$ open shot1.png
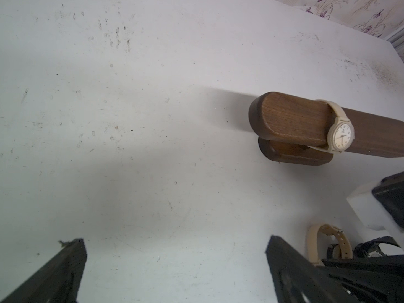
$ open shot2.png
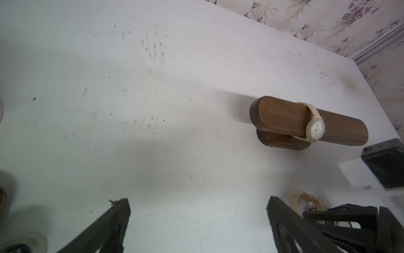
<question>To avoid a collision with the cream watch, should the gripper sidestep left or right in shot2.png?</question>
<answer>left</answer>
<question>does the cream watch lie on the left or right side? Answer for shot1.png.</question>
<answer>right</answer>
